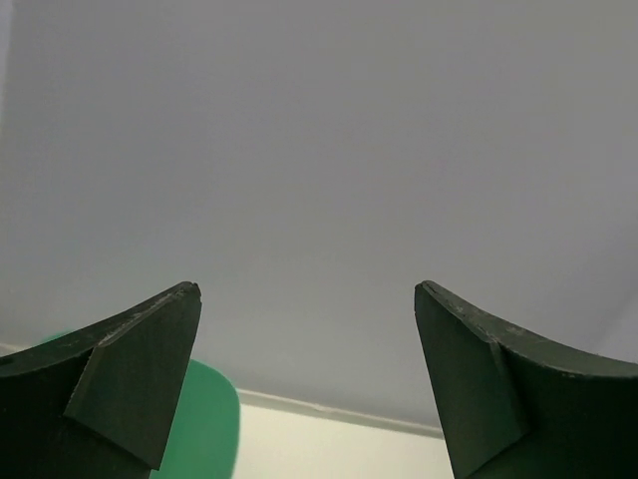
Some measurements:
### distance from camera to the bin at (x=204, y=424)?
(a) 42.7 cm (b) 20.3 cm
(a)

### What depth would a depth sensor at the camera report for the point at (x=282, y=35)?
(a) 106.0 cm (b) 214.3 cm (c) 52.5 cm
(c)

### Please report the distance between the lens and the point at (x=415, y=195).
(a) 33.0 cm (b) 93.5 cm (c) 46.7 cm (d) 66.0 cm
(d)

### Give the depth of the point at (x=609, y=255) relative to the camera.
(a) 125.0 cm (b) 49.4 cm (c) 78.6 cm (d) 199.0 cm
(c)

### How do the point at (x=574, y=159) and the point at (x=263, y=59) compare, which is closer to the camera?
(a) the point at (x=263, y=59) (b) the point at (x=574, y=159)
(a)

### how far is the point at (x=505, y=300) from the bin at (x=204, y=424) in real life
(a) 63.1 cm (b) 35.8 cm
(a)

### Do you think the point at (x=505, y=300) or the point at (x=92, y=73) is closer to the camera?
(a) the point at (x=505, y=300) (b) the point at (x=92, y=73)
(b)

### Estimate the distance that separates the point at (x=92, y=73) and the point at (x=263, y=59).
(a) 8.1 cm (b) 4.8 cm (c) 13.5 cm (d) 22.5 cm
(d)

